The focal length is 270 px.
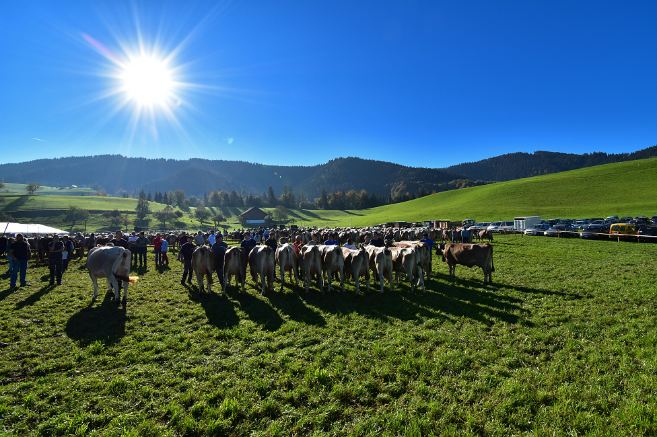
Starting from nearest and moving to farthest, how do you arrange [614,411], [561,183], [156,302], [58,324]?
[614,411]
[58,324]
[156,302]
[561,183]

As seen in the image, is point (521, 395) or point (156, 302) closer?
point (521, 395)

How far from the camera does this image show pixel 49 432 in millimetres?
3672

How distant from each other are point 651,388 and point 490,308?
3.94 meters

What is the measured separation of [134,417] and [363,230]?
31.1 metres

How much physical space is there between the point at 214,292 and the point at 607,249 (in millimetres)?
26076

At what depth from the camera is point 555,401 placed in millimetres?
4055

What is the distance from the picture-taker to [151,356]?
18.4ft

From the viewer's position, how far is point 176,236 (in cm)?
3431

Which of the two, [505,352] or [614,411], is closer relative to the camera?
[614,411]

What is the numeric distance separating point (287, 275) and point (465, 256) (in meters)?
8.47

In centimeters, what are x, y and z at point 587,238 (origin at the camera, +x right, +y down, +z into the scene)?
(2646, 203, 2794)

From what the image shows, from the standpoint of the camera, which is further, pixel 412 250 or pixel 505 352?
pixel 412 250

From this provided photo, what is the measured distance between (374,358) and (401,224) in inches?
1965

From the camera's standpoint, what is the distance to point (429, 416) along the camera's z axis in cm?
380

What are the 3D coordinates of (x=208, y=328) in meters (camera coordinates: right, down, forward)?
(-3.14, 2.87, 7.14)

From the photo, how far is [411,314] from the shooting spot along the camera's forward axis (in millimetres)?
7848

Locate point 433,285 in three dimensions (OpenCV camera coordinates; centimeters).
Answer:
(434, 276, 1127)

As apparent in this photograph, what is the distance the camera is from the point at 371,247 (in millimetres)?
11984

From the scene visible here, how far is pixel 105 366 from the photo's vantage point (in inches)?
207

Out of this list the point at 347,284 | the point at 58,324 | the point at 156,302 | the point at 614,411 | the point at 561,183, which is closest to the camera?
the point at 614,411

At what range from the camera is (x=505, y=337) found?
6098 mm

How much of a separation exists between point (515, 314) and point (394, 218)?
6649cm
